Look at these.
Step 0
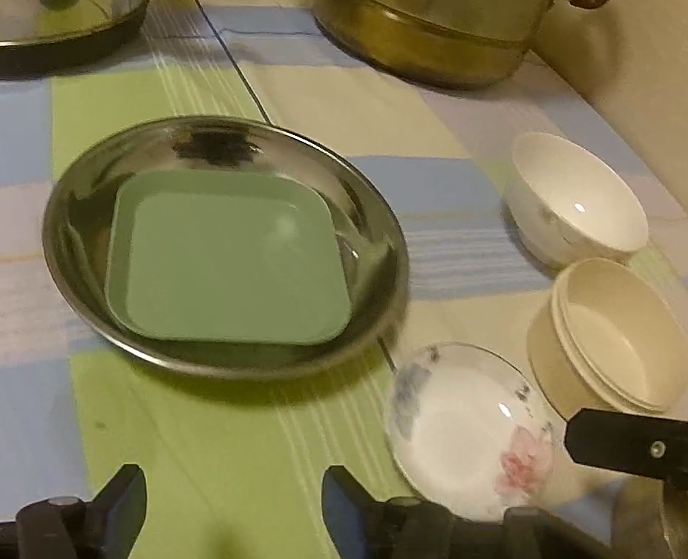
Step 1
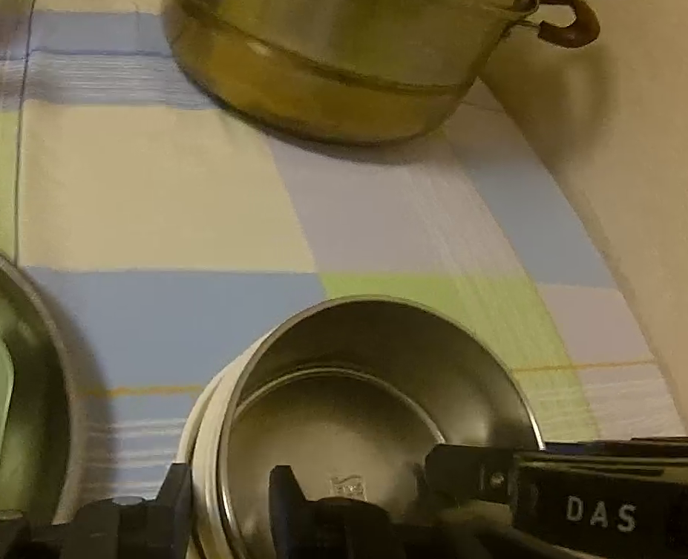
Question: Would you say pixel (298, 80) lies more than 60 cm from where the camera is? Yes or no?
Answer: no

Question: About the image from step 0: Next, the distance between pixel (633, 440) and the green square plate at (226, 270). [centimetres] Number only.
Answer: 23.9

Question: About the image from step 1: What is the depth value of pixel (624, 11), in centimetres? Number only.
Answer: 42.7

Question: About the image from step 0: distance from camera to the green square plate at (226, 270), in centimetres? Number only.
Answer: 32.5

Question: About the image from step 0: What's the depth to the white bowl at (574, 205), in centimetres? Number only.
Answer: 42.5

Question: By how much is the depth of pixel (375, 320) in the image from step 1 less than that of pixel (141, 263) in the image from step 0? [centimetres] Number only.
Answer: 12.0

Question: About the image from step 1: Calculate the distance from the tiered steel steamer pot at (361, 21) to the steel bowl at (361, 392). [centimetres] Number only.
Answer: 22.1

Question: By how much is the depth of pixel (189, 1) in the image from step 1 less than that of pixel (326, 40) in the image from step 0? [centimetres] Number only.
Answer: 23.9

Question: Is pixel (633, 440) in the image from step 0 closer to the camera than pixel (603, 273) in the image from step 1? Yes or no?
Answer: yes

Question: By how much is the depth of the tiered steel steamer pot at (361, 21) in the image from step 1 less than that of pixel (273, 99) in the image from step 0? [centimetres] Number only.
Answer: 15.9

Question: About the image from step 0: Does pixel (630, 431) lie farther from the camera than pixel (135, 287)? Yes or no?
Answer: no

